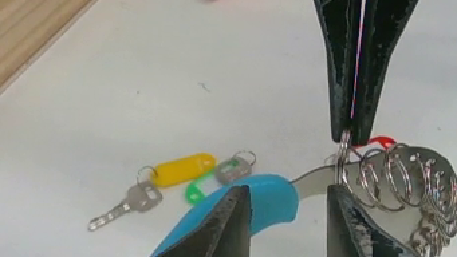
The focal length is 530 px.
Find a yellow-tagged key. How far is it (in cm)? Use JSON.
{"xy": [184, 169], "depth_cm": 38.3}
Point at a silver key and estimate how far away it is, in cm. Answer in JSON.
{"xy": [142, 196], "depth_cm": 36.9}
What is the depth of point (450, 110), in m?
0.419
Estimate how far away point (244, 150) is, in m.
0.396
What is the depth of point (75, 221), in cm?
35.7
